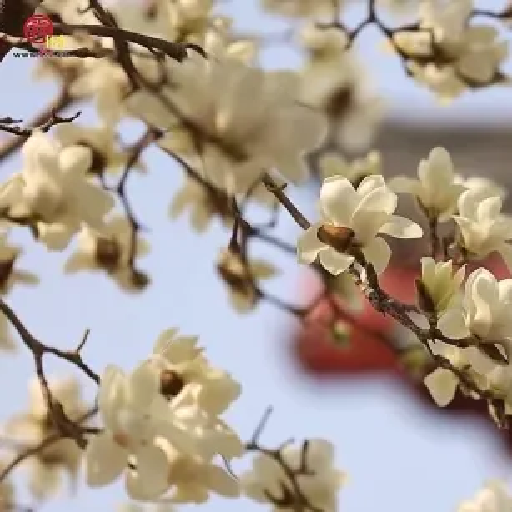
Find the true width of the flower petal at (104, 461). Use m. Digits only. Answer: 0.03
Please estimate how far the flower petal at (104, 461) lies from the white magnolia flower at (234, 120). Use m. Digits only. Answer: 0.25
